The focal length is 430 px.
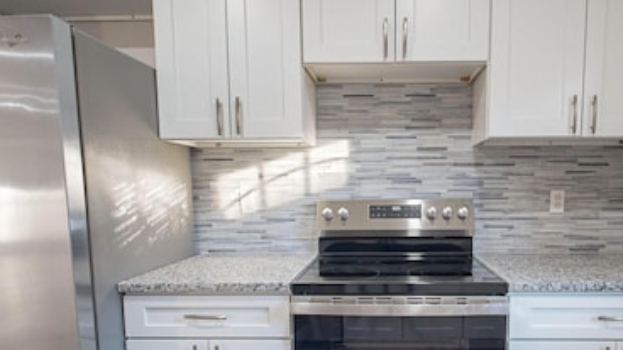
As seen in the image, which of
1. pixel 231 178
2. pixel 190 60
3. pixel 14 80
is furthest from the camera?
pixel 231 178

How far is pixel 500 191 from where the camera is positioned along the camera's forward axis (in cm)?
202

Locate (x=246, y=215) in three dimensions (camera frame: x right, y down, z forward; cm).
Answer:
(-31, 22, 224)

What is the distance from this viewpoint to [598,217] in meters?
1.94

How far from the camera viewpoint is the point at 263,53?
1.86 metres

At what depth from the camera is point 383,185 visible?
2.11 m

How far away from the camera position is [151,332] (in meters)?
1.63

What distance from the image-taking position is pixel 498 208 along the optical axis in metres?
2.02

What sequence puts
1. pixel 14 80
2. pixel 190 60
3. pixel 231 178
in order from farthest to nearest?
pixel 231 178 → pixel 190 60 → pixel 14 80

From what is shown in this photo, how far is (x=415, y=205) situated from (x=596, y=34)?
3.26 ft

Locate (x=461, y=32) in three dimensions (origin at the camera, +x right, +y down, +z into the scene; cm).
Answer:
(61, -57, 172)

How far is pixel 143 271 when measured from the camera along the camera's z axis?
1780 mm

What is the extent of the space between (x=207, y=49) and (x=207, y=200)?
746mm

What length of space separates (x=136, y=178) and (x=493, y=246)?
1631 mm

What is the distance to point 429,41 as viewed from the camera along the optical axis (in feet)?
5.72

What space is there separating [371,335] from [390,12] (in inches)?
49.5

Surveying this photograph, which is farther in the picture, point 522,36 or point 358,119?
point 358,119

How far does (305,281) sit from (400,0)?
1162mm

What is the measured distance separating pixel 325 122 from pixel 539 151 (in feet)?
3.49

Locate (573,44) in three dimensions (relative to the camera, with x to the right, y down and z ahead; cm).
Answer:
(105, -52, 164)

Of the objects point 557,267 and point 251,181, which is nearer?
point 557,267

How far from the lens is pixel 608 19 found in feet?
5.30

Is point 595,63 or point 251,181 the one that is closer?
point 595,63
